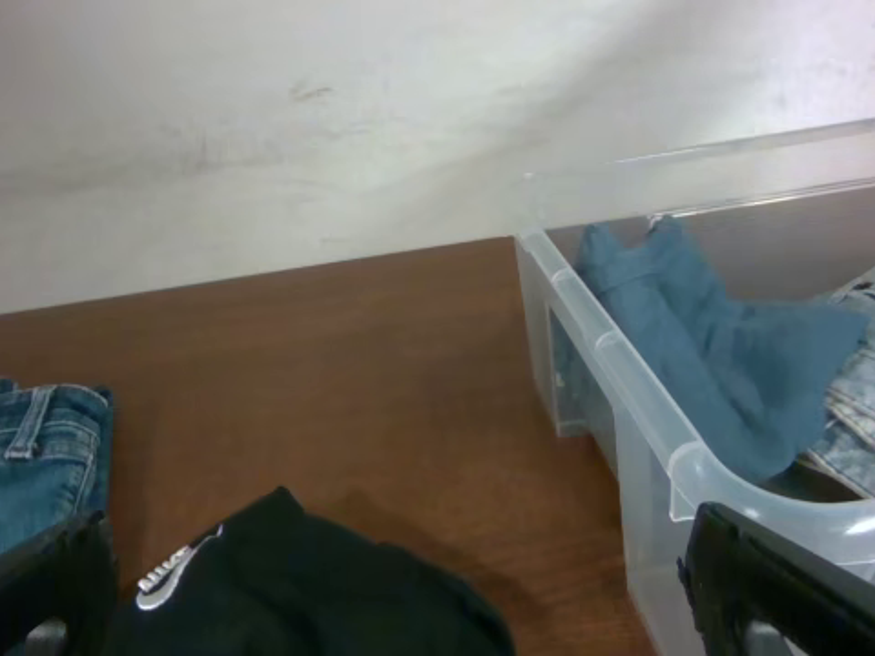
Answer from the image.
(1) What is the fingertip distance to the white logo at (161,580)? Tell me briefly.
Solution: About 183 millimeters from the white logo at (161,580).
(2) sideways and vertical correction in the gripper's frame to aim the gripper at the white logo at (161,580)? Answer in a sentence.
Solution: Move 97 millimeters left and 121 millimeters down.
